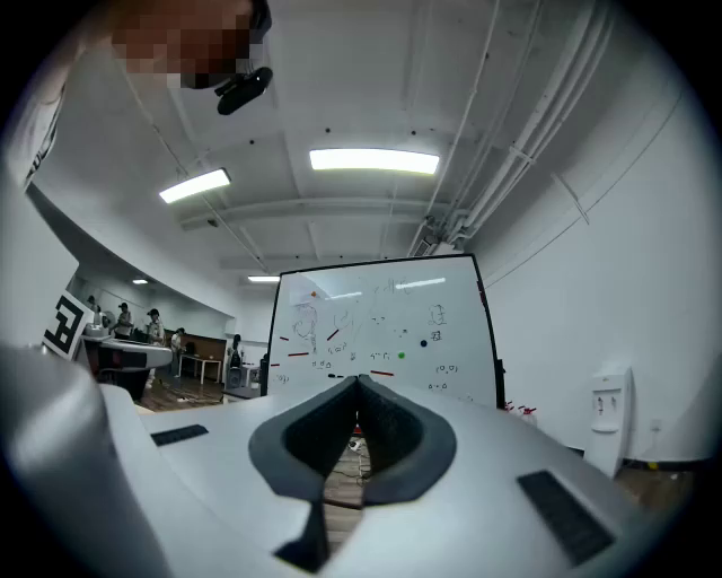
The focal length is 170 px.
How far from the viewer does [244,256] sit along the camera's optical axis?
3.662 meters

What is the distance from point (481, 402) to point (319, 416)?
874mm

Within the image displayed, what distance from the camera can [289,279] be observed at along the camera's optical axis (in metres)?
1.036

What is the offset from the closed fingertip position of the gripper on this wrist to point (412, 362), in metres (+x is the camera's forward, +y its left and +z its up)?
(0.617, -0.241, -0.277)

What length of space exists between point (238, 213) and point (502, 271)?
14.537 ft

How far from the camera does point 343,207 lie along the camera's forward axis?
2.580 m

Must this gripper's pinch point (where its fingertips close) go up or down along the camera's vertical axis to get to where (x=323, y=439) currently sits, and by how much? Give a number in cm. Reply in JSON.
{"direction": "down", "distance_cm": 2.6}

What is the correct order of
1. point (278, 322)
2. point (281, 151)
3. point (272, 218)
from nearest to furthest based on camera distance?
point (278, 322)
point (281, 151)
point (272, 218)

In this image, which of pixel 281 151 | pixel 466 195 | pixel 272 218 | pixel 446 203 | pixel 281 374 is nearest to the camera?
pixel 281 374

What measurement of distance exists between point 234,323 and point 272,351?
15.479ft

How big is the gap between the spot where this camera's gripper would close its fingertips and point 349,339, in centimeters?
74.4

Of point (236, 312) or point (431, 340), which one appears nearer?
point (431, 340)

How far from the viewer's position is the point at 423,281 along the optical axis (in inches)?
33.72

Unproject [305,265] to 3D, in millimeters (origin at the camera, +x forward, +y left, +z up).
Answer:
(3898, 1320, 582)

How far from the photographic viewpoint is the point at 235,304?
4.271m

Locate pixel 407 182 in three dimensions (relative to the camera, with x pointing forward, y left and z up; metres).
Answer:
(2.111, -0.658, 1.518)

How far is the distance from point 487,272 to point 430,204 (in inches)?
57.48

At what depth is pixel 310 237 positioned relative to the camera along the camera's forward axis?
3220 mm

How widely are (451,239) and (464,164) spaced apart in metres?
1.134

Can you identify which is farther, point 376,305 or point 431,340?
point 376,305

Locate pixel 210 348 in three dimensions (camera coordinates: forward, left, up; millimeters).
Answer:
(3703, 4202, -1616)

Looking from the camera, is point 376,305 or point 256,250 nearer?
point 376,305

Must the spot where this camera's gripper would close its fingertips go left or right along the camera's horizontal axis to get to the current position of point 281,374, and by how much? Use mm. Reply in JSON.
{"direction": "left", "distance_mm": 422}

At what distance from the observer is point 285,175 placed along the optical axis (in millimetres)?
2055

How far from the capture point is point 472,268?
0.827 metres

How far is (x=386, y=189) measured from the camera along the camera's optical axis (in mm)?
2282

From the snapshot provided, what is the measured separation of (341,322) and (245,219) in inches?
114.84
